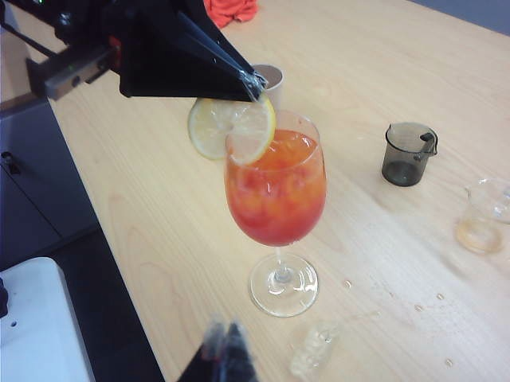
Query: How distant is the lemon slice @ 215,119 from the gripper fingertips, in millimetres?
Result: 172
